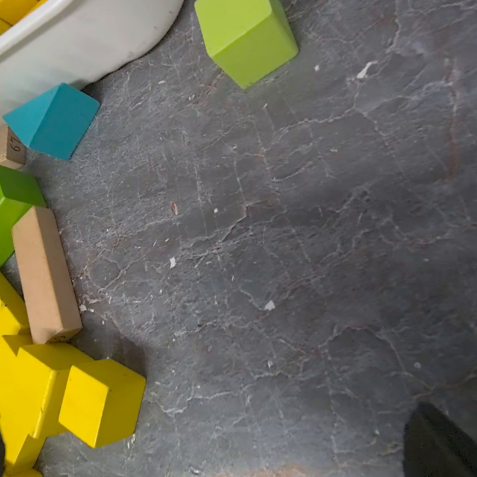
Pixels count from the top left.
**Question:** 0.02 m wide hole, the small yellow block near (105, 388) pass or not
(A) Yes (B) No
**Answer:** (B)

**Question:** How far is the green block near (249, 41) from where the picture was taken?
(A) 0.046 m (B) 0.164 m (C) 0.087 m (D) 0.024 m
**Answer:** (B)

